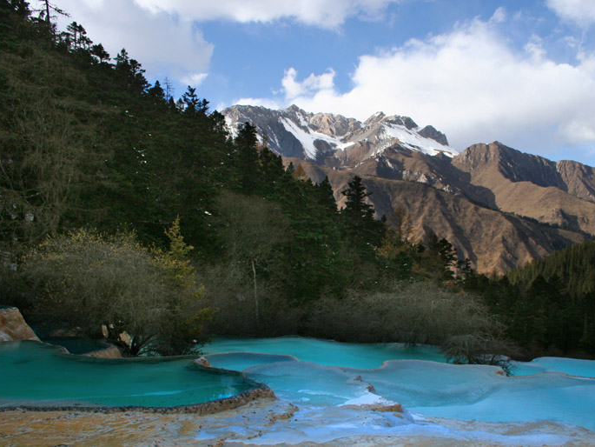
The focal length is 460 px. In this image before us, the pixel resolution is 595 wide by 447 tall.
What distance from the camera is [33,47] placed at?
70.2 feet

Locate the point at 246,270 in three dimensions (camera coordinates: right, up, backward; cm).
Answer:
(-310, -289, -2836)

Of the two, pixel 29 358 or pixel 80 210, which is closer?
pixel 29 358

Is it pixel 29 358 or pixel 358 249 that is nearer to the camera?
pixel 29 358

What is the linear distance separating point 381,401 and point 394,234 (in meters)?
46.1

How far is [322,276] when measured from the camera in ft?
101

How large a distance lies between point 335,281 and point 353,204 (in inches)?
635

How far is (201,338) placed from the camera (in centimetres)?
1593

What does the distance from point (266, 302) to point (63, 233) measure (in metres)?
11.2

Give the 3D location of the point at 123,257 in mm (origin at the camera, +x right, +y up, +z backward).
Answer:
(-5104, -1012, -13837)

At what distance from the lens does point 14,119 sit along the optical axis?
65.0 feet

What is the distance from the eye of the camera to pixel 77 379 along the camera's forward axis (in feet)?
31.6

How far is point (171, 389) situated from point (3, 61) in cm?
1753

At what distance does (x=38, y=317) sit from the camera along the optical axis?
46.2ft

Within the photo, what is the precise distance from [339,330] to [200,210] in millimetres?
11168

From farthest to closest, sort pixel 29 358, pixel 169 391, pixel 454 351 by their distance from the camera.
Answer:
pixel 454 351, pixel 29 358, pixel 169 391

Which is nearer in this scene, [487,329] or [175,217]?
[487,329]

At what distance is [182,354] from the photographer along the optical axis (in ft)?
47.5

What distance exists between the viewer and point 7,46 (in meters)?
22.0

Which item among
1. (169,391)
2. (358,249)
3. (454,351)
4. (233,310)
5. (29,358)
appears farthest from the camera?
(358,249)

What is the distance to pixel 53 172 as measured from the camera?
64.2ft

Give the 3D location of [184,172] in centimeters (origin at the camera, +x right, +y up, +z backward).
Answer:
(-713, 322, -2965)

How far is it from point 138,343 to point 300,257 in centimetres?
1793
